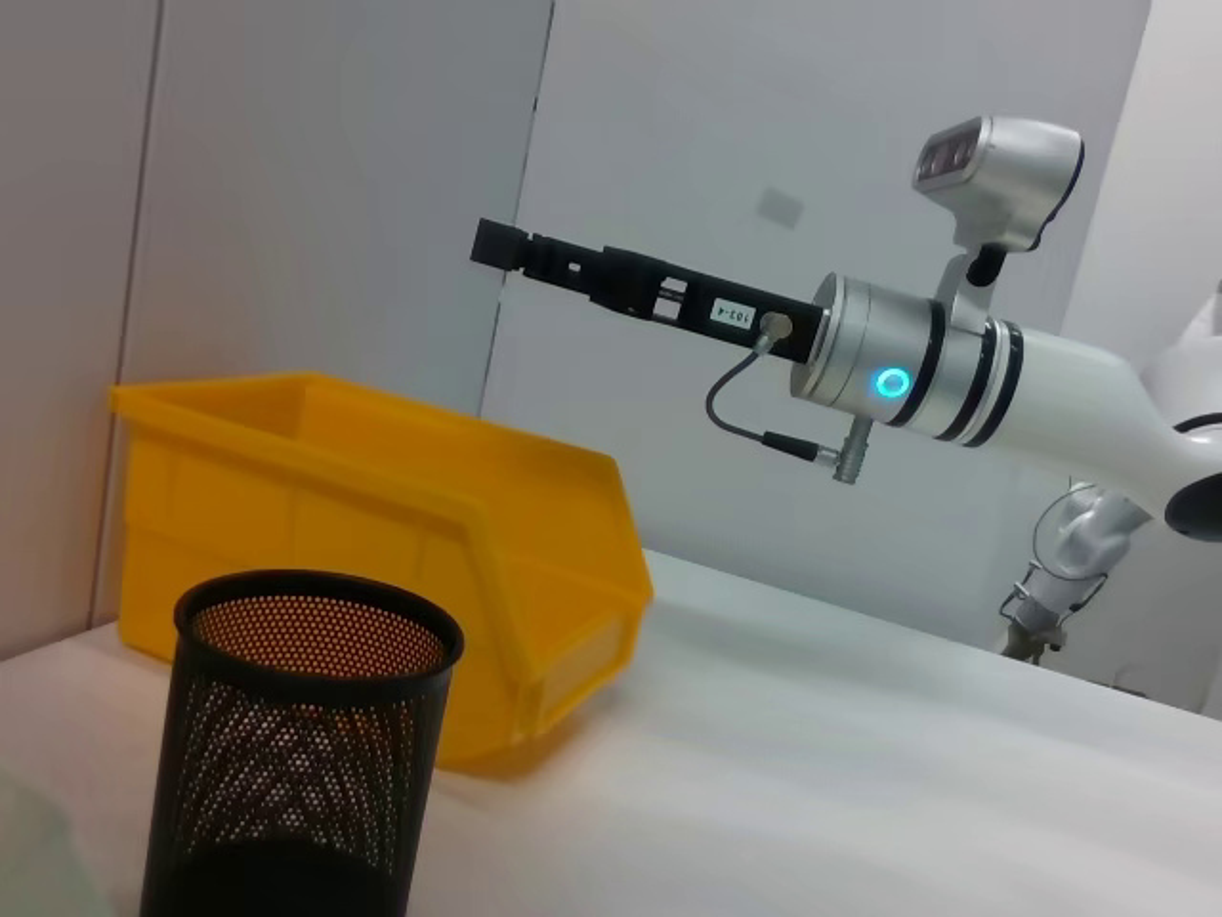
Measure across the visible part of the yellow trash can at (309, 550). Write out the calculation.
Physical span ≈ 24.3 cm
Opposite edges: (124, 498), (637, 642)
Span in the image = √((637 - 124)² + (642 - 498)²) = 533 px
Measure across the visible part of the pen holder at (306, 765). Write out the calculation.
Physical span ≈ 7.7 cm
Opposite edges: (163, 736), (435, 767)
Span in the image = √((435 - 163)² + (767 - 736)²) = 274 px
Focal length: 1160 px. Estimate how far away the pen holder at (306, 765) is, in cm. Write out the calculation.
Depth = focal length · physical span / span in the image = 1160 · 7.7 / 274 = 32.6 cm
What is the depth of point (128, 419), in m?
0.512
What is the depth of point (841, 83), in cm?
81.1
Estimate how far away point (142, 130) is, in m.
0.510
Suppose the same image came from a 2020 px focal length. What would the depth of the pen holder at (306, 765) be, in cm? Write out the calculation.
Depth = focal length · physical span / span in the image = 2020 · 7.7 / 274 = 56.8 cm
